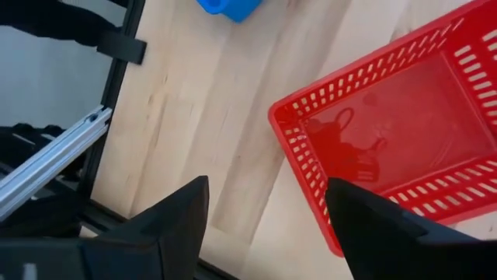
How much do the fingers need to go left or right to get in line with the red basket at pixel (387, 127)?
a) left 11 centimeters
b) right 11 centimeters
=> b) right 11 centimeters
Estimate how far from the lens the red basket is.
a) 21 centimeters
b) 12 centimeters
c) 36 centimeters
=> a) 21 centimeters
